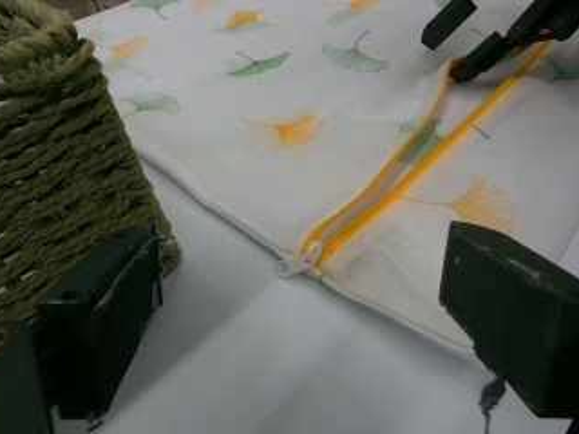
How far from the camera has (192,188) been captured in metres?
0.231

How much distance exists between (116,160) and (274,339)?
9.7 centimetres

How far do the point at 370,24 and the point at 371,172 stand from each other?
0.222 m

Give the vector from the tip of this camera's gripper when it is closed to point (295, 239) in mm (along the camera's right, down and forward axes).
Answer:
(-1, 4, 89)

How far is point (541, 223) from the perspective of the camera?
0.689ft

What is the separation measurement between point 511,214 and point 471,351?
0.088 metres

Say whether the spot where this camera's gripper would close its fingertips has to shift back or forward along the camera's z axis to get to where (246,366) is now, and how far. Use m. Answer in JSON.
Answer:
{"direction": "forward", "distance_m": 0.047}

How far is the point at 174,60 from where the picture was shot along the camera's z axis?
34.6cm

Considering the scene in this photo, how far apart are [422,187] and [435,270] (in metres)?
0.058

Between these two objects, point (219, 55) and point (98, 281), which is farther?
point (219, 55)

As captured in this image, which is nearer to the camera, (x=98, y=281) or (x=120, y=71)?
(x=98, y=281)

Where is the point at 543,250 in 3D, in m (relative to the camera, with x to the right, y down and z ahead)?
(0.125, 0.016, 0.198)

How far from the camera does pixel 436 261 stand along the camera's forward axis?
0.193 m

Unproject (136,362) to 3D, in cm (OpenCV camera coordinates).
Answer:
(-6.4, 6.1, 16.1)

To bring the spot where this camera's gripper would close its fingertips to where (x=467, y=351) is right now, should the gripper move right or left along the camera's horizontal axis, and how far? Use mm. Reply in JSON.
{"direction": "right", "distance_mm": 68}

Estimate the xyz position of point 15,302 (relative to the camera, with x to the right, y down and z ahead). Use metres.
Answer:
(-0.101, 0.032, 0.139)

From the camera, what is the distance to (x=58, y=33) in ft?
0.344

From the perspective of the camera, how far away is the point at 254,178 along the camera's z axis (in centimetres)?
23.6

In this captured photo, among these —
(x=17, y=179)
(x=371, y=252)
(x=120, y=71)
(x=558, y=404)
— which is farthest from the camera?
(x=120, y=71)

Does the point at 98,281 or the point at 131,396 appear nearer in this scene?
the point at 98,281

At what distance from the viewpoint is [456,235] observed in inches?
3.59

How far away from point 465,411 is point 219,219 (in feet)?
0.473

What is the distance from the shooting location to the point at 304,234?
20.6 centimetres

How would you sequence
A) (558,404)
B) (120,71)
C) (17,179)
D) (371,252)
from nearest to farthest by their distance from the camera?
(558,404), (17,179), (371,252), (120,71)

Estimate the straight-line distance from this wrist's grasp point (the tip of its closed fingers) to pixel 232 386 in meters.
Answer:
0.078

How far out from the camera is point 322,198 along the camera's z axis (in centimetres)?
22.4

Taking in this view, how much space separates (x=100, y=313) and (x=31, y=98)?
7.8cm
